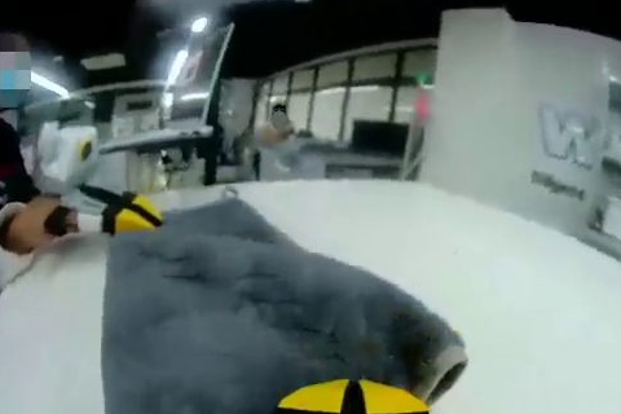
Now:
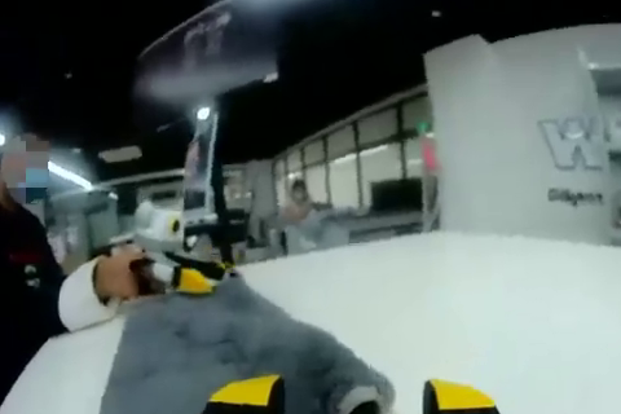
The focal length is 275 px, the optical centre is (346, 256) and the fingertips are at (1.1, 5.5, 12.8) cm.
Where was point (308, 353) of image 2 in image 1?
[375, 304]
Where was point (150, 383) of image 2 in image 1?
[164, 334]
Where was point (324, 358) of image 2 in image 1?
[398, 307]
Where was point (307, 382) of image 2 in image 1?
[379, 337]
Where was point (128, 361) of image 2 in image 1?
[124, 297]
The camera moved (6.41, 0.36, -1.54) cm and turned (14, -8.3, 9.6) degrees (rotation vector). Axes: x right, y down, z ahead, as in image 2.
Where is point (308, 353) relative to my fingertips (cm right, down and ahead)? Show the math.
In image 1: (375, 304)
Lens distortion: small
With the camera's turn undone = (375, 304) rotated by (-14, 8.3, -9.6) degrees = (435, 370)
Parallax in x = 435 - 308 = 127 px
Pixels from centre = 435 - 346 = 89 px
Depth = (focal length × move right - pixels from centre × move ahead) / parallax = (275 × 6.41 - 89 × (-1.54)) / 127 = (1762.75 - (-137.06)) / 127 = 1899.81 / 127 = 15.0 cm
Right of the camera ≈ -2.2 cm
Down from the camera ≈ 5.6 cm
From the fingertips = (right, down, depth) - fingertips = (-2.2, 5.6, 15.0) - (1.1, 5.5, 12.8) = (-3.3, 0.1, 2.2) cm
Between the fingers? no
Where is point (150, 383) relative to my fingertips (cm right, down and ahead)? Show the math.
In image 1: (164, 334)
Lens distortion: too large to triangulate
Depth ≈ 13.9 cm
Right of the camera ≈ -13.6 cm
Down from the camera ≈ 8.8 cm
From the fingertips = (right, down, depth) - fingertips = (-13.6, 8.8, 13.9) - (1.1, 5.5, 12.8) = (-14.7, 3.3, 1.1) cm
Between the fingers? no
